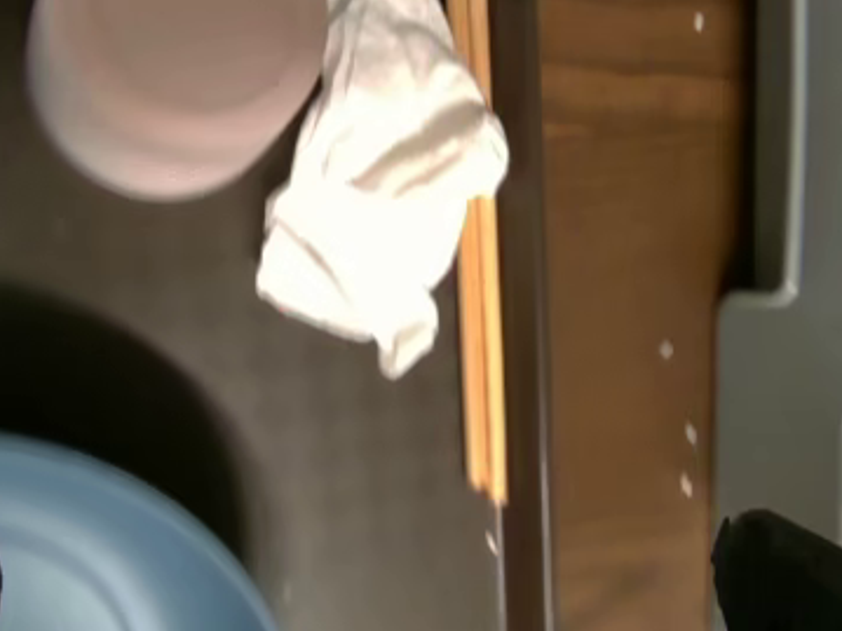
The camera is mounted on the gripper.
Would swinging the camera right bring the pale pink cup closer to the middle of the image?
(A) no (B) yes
A
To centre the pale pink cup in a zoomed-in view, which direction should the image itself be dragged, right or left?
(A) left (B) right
B
